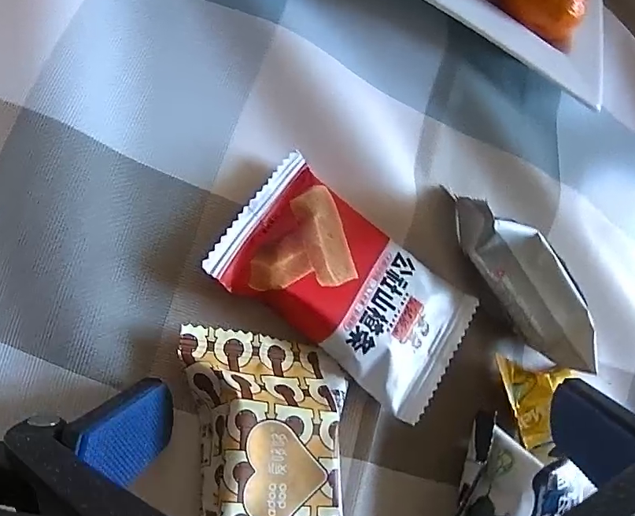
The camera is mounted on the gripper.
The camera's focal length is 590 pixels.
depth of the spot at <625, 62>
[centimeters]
Looks like 26 centimetres.
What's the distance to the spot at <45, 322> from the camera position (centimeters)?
Looks like 15 centimetres.
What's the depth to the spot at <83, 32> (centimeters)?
Depth: 16 centimetres.
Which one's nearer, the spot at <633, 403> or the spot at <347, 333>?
The spot at <347, 333>, by the look of it.
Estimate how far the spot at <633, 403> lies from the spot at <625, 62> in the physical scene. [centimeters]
~17 centimetres
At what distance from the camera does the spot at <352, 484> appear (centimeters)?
I'd estimate 16 centimetres.
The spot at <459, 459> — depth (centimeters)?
Estimated at 18 centimetres.
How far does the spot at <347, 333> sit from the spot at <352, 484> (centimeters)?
Around 5 centimetres.
